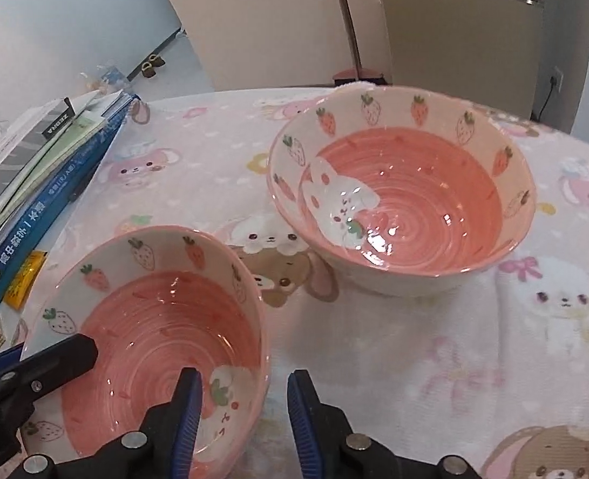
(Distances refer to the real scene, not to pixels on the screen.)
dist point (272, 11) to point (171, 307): 149.0 centimetres.
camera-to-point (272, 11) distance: 121.0 centimetres.
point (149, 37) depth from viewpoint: 265.9 centimetres.
